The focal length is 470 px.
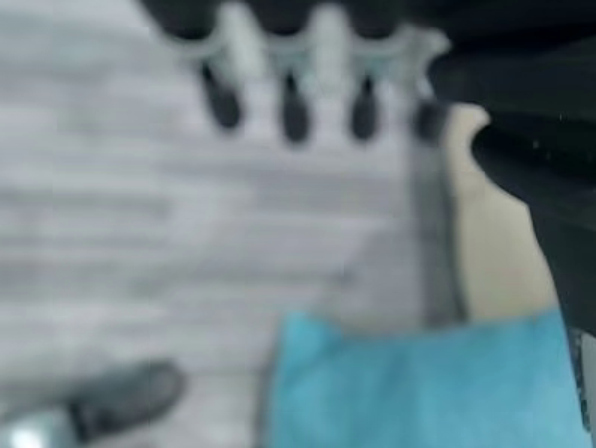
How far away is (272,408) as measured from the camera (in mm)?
597

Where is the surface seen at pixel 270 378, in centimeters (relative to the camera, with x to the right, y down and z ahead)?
(-3.3, 19.8, 61.3)

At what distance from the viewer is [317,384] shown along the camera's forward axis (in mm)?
575

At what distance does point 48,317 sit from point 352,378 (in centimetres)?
37.2

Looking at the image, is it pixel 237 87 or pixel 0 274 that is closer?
pixel 237 87

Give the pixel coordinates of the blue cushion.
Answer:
(418,438)

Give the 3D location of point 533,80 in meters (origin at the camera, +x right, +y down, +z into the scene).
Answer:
(0.031, -0.019, 0.059)

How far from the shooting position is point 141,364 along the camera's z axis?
1.977 ft

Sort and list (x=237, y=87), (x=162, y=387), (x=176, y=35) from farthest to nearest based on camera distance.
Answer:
(x=162, y=387)
(x=237, y=87)
(x=176, y=35)

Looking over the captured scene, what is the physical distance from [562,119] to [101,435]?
2.069ft

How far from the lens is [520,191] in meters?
0.073

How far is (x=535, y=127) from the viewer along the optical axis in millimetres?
71

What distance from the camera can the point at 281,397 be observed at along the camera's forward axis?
591 mm

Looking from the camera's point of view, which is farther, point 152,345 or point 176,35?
point 152,345

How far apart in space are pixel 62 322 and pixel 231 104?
21.97 inches

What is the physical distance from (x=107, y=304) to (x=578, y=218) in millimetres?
626

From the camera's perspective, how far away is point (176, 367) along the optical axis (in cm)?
60.5

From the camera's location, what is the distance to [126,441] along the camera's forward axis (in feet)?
1.906
